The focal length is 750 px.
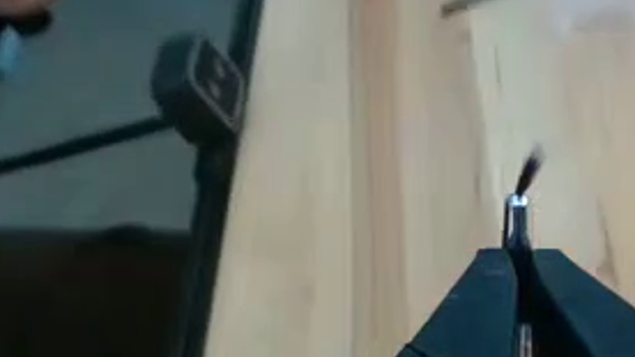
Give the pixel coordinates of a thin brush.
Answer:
(523, 213)

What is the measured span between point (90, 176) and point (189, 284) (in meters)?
1.62

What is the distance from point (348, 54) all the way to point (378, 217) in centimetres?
13.2

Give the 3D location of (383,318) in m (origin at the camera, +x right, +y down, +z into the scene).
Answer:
(0.029, 0.060, 0.326)

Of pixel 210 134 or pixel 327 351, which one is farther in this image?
pixel 210 134

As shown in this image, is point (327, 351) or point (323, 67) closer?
point (327, 351)

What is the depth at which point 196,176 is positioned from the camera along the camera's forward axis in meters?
0.45

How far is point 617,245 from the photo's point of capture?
298mm

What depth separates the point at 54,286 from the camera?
0.66 metres

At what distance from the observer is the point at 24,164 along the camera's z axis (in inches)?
82.53

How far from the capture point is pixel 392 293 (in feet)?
1.09

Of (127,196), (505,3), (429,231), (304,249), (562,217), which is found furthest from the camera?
(127,196)

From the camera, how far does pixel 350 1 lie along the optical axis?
0.49 m

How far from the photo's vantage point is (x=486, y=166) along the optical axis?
1.165 feet

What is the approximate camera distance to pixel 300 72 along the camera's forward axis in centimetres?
46.3

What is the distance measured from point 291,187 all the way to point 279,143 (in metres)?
0.04

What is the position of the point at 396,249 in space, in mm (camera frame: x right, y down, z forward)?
(37, 33, 347)

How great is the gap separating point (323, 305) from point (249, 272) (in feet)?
0.16
